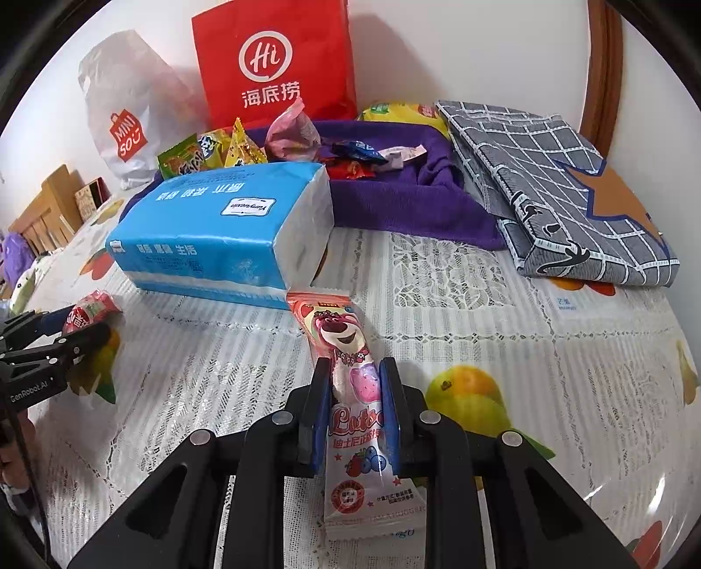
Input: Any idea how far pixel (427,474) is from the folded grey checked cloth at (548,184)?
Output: Roughly 11.3 in.
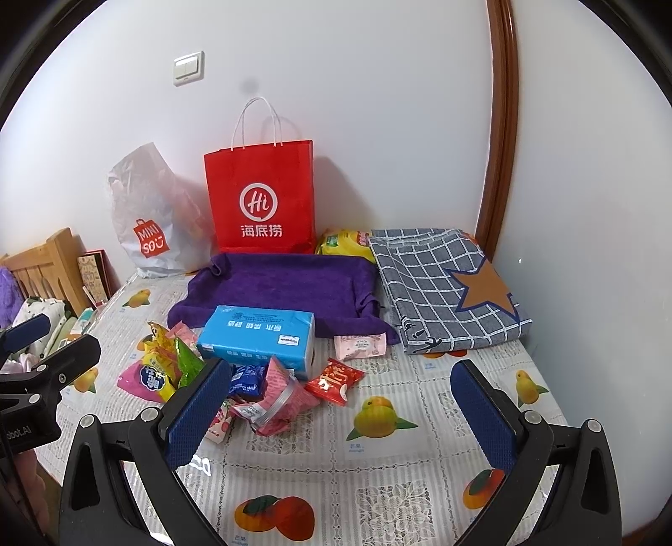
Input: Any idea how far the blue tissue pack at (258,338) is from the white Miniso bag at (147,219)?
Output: Roughly 15.7 in.
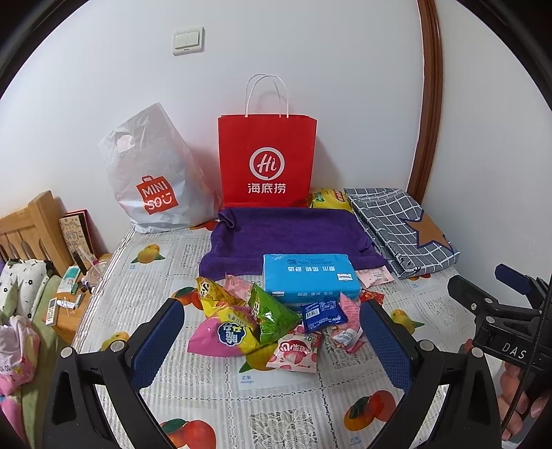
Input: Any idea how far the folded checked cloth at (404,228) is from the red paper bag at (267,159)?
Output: Roughly 16.5 in.
